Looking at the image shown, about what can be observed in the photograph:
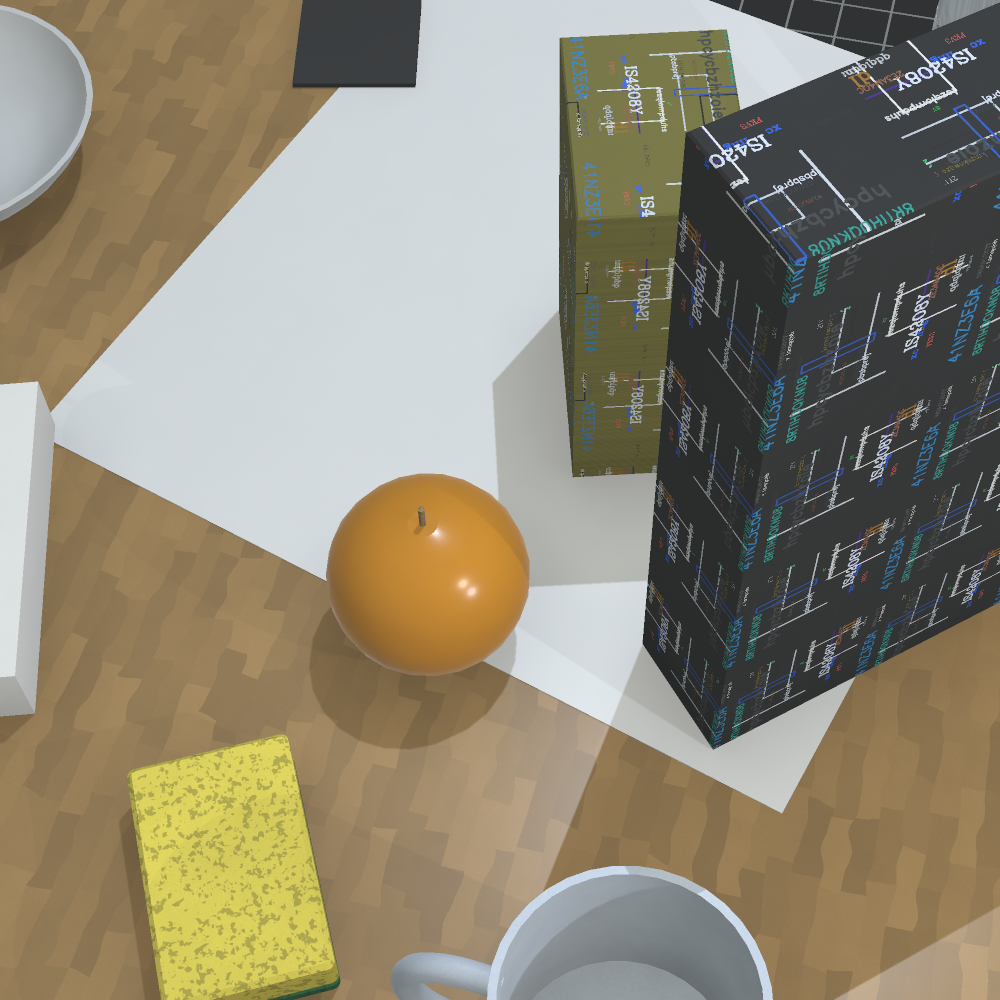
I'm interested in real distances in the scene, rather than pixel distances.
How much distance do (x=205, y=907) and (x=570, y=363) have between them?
263mm

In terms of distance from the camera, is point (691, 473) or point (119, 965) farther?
point (119, 965)

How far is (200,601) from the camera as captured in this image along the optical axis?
0.752 metres

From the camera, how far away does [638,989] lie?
65.2 centimetres

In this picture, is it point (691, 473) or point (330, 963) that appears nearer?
point (691, 473)

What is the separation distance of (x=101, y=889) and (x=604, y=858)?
19.2 cm

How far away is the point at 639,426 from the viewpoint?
2.463ft

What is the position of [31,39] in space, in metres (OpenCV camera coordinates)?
(-0.236, -0.232, 0.904)

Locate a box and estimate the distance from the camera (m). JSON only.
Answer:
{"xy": [625, 227], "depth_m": 0.648}

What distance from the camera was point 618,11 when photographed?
37.16 inches

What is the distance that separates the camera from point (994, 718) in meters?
0.713

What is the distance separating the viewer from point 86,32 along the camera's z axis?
0.946m

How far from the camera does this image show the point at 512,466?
78.5 cm

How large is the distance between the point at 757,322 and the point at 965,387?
104mm

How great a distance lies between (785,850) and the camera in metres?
0.684

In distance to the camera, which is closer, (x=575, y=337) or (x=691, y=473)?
(x=691, y=473)

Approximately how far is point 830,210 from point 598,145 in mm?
202

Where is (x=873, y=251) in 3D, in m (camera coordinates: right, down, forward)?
(0.100, -0.067, 0.480)
